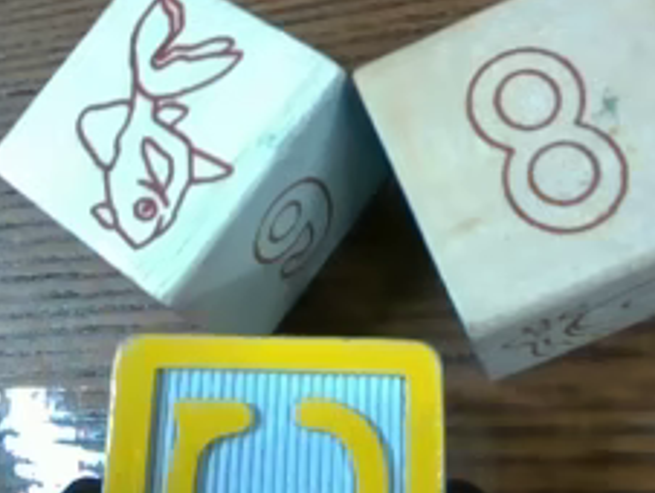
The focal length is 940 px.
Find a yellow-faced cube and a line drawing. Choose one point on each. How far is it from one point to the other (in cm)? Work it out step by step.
Yellow-faced cube: at (273, 474), depth: about 8.1 cm
Line drawing: at (152, 163), depth: about 9.8 cm
Offset across the image: about 3.0 cm
Depth offset = 9.8 - 8.1 = 1.7 cm
Total distance = sqrt(offset across the image^2 + depth offset^2) = sqrt(3.0^2 + 1.7^2) = 3.4 cm
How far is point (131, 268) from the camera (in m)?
0.094
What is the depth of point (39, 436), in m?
0.123
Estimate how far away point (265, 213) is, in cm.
9.8
